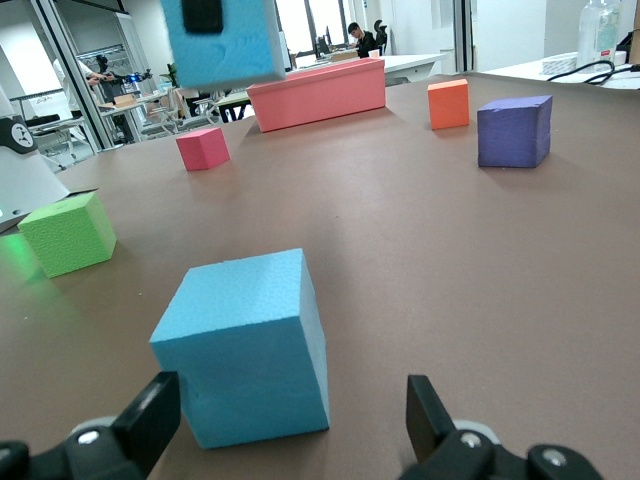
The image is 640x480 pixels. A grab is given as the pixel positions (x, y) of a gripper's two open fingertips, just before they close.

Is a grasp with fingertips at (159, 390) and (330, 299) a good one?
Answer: Yes

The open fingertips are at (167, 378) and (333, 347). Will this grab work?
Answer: Yes

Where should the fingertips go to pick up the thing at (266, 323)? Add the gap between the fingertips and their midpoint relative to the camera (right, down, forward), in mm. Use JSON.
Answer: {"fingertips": [[167, 405], [317, 292]], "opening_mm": 90, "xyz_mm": [-33, 47, 184]}

